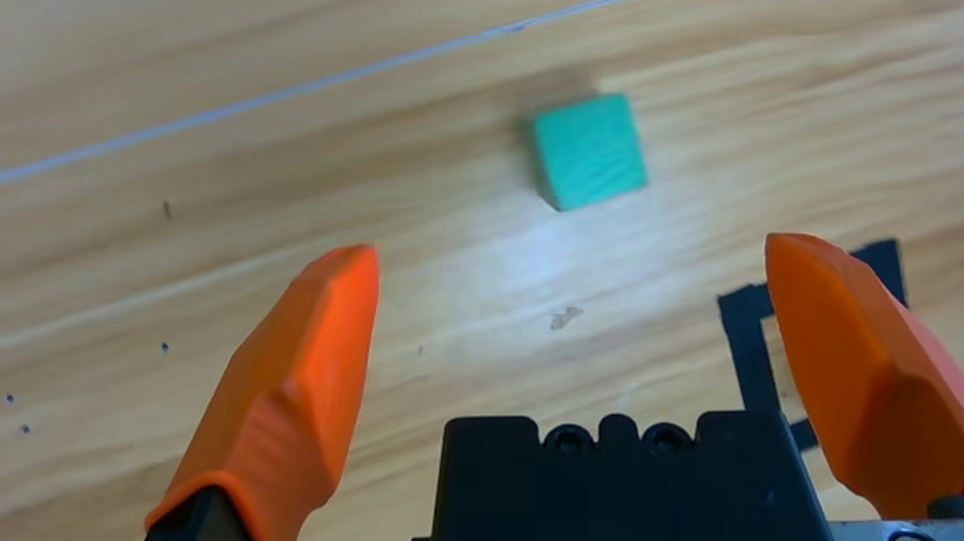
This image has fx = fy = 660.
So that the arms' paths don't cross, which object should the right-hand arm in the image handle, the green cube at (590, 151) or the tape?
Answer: The tape
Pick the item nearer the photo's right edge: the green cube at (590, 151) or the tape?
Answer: The tape
